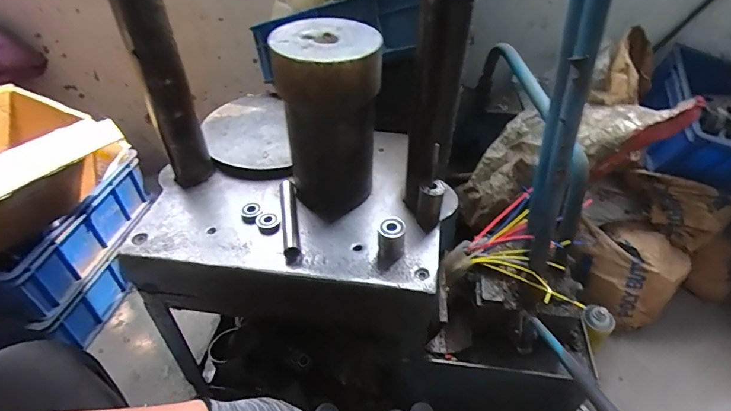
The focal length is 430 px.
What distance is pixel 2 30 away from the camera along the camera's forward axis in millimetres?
1179

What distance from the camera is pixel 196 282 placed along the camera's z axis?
2.118ft

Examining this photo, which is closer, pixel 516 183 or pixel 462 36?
pixel 462 36

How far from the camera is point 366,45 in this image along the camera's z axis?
551 mm

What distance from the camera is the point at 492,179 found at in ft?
2.608

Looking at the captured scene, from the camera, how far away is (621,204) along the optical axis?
3.335ft

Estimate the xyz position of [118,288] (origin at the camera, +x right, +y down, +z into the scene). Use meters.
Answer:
(-0.603, 0.203, 1.078)

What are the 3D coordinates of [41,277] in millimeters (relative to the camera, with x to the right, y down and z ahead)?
(-621, 139, 852)

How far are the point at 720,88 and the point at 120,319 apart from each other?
160.4 cm

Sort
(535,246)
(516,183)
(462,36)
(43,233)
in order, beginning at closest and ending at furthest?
(462,36) < (535,246) < (516,183) < (43,233)

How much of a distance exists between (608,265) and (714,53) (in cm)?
58.8

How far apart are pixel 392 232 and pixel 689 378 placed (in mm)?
843

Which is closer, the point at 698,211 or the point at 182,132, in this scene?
the point at 182,132

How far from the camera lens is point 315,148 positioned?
628 mm

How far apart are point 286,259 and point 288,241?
0.090 ft

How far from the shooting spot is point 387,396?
2.685ft

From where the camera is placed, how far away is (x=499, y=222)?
2.384 ft

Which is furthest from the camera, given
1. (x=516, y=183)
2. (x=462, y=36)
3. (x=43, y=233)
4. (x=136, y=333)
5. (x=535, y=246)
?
(x=136, y=333)

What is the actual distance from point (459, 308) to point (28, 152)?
31.47 inches

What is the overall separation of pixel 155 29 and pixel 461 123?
0.627 metres

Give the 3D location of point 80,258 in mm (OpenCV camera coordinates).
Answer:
(-616, 114, 956)

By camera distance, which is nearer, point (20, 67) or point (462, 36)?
point (462, 36)

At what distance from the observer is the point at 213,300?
666 mm
